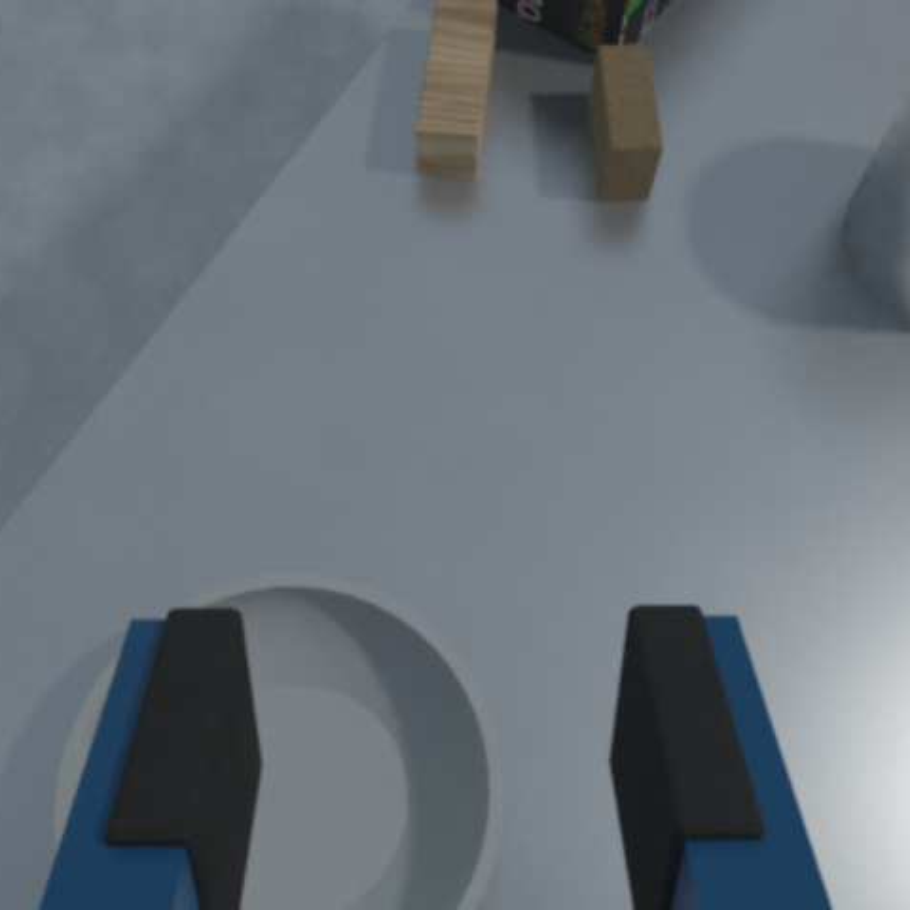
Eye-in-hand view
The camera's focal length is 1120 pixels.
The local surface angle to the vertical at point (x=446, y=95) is 90°.
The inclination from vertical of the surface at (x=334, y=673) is 61°.
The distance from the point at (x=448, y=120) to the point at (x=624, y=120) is 7 cm.
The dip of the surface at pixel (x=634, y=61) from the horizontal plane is 0°.
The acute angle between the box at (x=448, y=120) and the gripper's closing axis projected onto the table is 83°.
